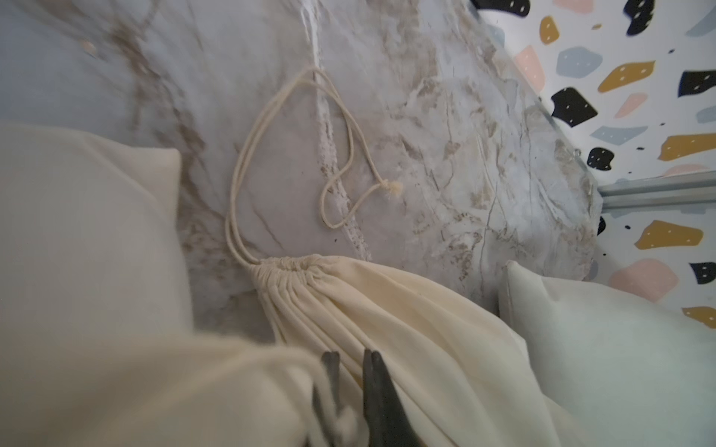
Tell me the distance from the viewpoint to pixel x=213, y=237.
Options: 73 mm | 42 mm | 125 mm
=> 125 mm
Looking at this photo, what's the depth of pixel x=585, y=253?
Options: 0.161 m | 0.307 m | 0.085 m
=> 0.307 m
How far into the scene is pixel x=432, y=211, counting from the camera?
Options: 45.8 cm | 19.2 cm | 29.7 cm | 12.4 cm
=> 19.2 cm
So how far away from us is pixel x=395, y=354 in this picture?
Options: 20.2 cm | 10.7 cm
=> 10.7 cm
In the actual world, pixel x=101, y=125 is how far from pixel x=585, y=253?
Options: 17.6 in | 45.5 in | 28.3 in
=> 17.6 in
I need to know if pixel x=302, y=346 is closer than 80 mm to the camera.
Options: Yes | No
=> No
